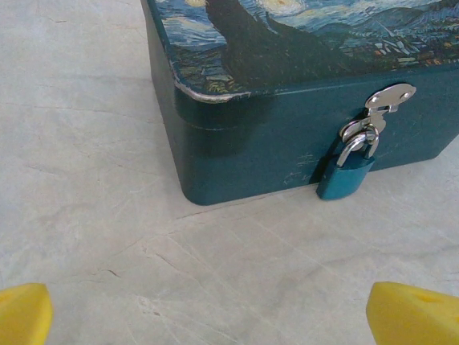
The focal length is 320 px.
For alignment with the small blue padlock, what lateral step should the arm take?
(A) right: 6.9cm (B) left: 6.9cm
(A) right: 6.9cm

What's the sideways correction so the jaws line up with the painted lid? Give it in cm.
Right: 1.3cm.

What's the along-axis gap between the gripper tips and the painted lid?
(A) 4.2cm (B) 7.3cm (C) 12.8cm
(B) 7.3cm

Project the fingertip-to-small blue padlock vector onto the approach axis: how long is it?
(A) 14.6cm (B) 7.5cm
(B) 7.5cm

